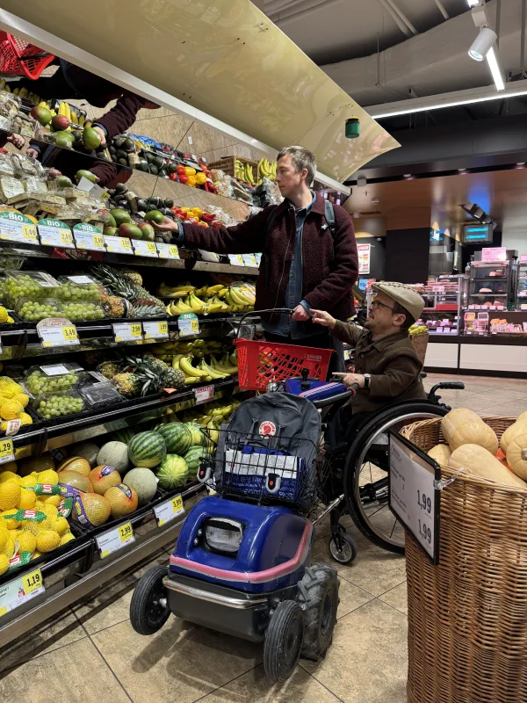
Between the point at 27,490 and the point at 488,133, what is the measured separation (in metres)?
10.9

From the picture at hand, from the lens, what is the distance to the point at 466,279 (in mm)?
9945

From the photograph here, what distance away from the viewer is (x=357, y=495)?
7.46 ft

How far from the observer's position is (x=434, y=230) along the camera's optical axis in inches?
680

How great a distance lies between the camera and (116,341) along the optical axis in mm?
2529

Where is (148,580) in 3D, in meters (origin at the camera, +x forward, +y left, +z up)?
(1.69, 0.38, -0.76)

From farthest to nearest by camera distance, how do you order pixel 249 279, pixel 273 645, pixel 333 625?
pixel 249 279, pixel 333 625, pixel 273 645

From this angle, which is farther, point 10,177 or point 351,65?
point 351,65

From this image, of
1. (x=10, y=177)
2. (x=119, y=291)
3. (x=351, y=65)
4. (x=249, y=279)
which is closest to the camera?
(x=10, y=177)

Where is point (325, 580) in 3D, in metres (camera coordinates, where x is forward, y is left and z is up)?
(1.75, -0.21, -0.79)

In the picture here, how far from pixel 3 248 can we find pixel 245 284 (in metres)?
1.93

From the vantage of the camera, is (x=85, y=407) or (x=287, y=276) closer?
(x=85, y=407)

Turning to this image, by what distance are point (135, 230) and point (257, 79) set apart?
3.87 feet

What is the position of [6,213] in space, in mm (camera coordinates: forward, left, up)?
(2059, 1042, 558)

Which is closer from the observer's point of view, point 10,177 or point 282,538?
point 282,538

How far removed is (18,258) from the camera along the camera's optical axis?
2354mm

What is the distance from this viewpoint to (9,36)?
105 inches

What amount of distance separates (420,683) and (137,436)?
1.71 m

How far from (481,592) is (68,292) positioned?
2115mm

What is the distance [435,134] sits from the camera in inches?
419

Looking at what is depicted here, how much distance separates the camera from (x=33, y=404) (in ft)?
7.26

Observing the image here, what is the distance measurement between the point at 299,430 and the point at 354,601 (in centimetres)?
86

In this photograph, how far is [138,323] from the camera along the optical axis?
265 cm
